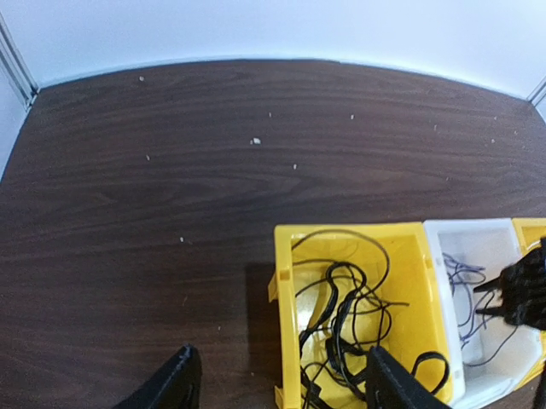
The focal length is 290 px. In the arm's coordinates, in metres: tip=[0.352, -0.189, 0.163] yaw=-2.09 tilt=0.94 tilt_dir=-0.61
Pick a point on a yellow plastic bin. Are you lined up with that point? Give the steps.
Yellow plastic bin: at (418, 332)
Going straight down, the gripper lands at: (261, 359)
Gap right in the picture: about 0.119 m
Gap up in the picture: about 0.014 m
Picture right, in the arm's axes = (cos(yaw), sin(yaw)) = (cos(-2.09), sin(-2.09)) = (-0.496, -0.868)
Picture up, in the arm's axes = (-sin(yaw), cos(yaw)) = (0.868, -0.496)
Move = gap right * picture right + gap up * picture up = 0.119 * (-0.496, -0.868) + 0.014 * (0.868, -0.496) = (-0.047, -0.110) m
Goal = tip + move = (0.352, -0.189) + (-0.047, -0.110) = (0.305, -0.299) m
Distance to move = sqrt((-0.047)^2 + (-0.110)^2) = 0.120 m
Lined up (within 0.02 m)? 0.120 >= 0.02, so no
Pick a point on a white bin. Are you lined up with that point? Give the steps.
White bin: at (486, 243)
Going straight down, the gripper lands at: (261, 359)
Gap right in the picture: about 0.211 m
Gap up in the picture: about 0.087 m
Picture right, in the arm's axes = (cos(yaw), sin(yaw)) = (cos(-2.09), sin(-2.09)) = (-0.496, -0.868)
Picture up, in the arm's axes = (-sin(yaw), cos(yaw)) = (0.868, -0.496)
Move = gap right * picture right + gap up * picture up = 0.211 * (-0.496, -0.868) + 0.087 * (0.868, -0.496) = (-0.029, -0.226) m
Goal = tip + move = (0.352, -0.189) + (-0.029, -0.226) = (0.323, -0.415) m
Distance to move = sqrt((-0.029)^2 + (-0.226)^2) = 0.228 m
Lined up (within 0.02 m)? 0.228 >= 0.02, so no
